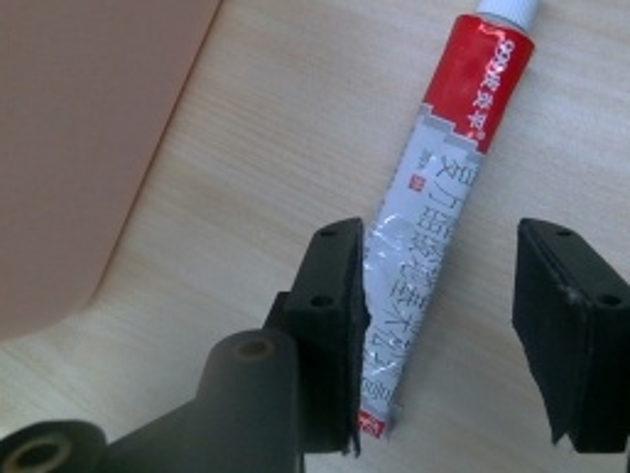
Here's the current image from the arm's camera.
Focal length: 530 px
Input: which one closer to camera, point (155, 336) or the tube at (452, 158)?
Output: The tube at (452, 158).
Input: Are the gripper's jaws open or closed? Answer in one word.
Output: Open
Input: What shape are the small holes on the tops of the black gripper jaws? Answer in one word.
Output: Round
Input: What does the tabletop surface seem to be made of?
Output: It seems to be made of light-coloured wood or a wood-look laminate.
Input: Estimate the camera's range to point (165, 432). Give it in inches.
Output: 2.6 inches.
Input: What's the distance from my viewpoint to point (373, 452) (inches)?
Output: 6.0 inches.
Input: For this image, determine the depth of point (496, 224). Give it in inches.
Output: 5.5 inches.
